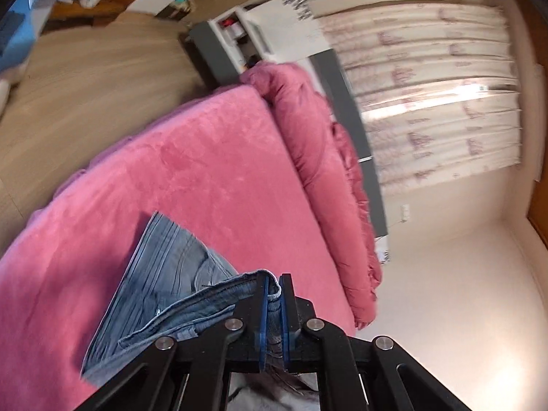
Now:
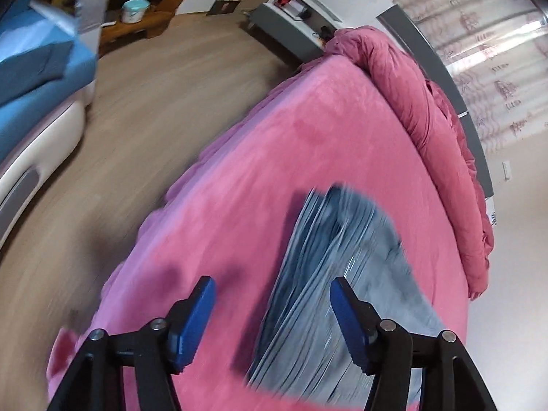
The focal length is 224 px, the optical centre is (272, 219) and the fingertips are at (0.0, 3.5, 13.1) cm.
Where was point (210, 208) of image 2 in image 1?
[66, 214]
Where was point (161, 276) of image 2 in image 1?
[23, 265]
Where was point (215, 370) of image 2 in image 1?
[59, 357]
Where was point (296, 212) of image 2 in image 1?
[141, 228]
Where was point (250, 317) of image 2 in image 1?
[88, 315]
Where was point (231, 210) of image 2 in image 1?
[83, 218]
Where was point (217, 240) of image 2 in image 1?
[68, 243]
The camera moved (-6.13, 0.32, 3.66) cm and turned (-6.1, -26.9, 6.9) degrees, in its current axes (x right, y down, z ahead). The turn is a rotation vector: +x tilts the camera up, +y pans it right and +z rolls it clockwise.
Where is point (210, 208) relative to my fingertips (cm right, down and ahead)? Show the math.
Match in image 1: (66, 214)
Lens distortion: too large to triangulate
Estimated depth ≈ 19.6 cm
Right of the camera ≈ -5.6 cm
Down from the camera ≈ -1.0 cm
From the fingertips = (right, down, depth) − fingertips = (-5.6, -1.0, 19.6) − (0.0, 3.5, 13.1) = (-5.6, -4.5, 6.5) cm
Is that point where the fingertips would close? no
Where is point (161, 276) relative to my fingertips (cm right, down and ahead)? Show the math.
Match in image 1: (23, 265)
Lens distortion: too large to triangulate
Estimated depth ≈ 15.5 cm
Right of the camera ≈ -8.6 cm
Down from the camera ≈ 4.4 cm
From the fingertips = (right, down, depth) − fingertips = (-8.6, 4.4, 15.5) − (0.0, 3.5, 13.1) = (-8.6, 0.9, 2.4) cm
Is that point where the fingertips would close? no
